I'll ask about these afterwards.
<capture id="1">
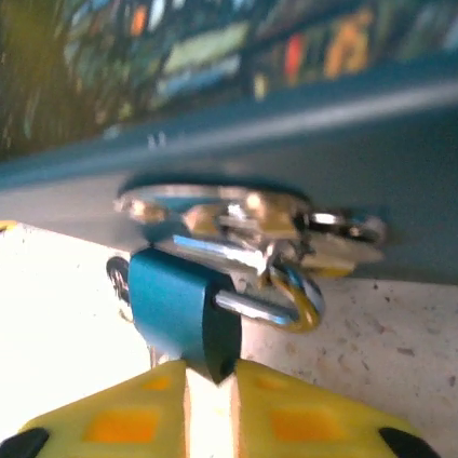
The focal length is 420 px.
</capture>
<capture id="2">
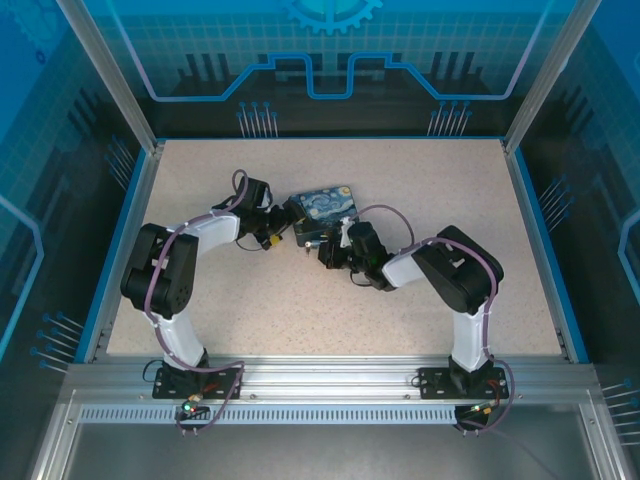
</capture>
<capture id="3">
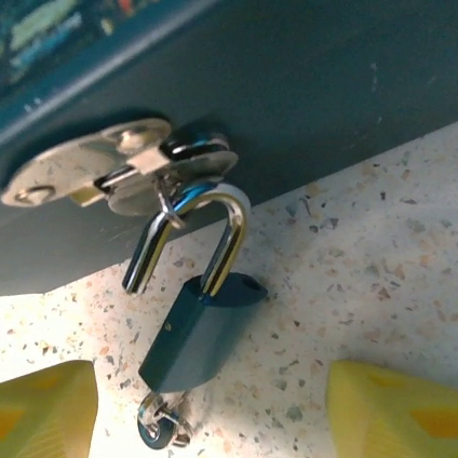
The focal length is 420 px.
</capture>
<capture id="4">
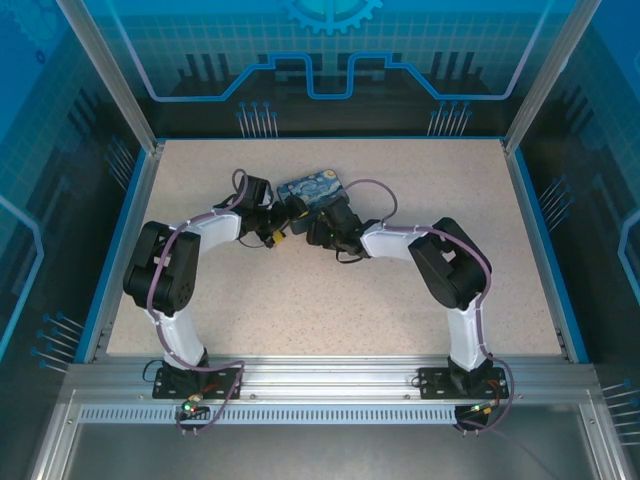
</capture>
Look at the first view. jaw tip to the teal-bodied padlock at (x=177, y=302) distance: 0.02 metres.
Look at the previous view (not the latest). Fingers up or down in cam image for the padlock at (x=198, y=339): Up.
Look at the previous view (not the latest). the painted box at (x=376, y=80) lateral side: Right.
